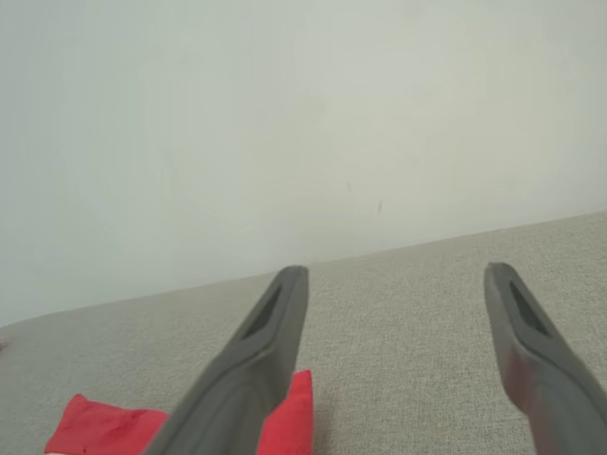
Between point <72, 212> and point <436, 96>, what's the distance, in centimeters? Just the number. 57.1
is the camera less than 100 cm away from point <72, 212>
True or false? True.
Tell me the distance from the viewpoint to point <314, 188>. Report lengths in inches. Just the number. 24.9
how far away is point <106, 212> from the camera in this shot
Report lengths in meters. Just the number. 0.752
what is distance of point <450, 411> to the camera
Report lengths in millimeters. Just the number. 230
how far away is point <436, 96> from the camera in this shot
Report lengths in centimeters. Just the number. 53.8
